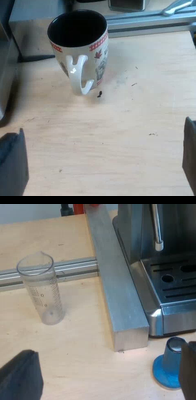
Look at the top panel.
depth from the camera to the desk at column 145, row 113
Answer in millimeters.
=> I'd say 403 millimeters.
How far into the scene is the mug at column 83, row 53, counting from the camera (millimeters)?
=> It's 362 millimeters away.
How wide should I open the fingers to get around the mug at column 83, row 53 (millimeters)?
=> Looks like 75 millimeters.
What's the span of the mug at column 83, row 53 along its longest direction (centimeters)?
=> It comes to about 11.8 centimeters.
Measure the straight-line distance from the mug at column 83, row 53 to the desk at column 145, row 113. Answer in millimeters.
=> I'd say 126 millimeters.
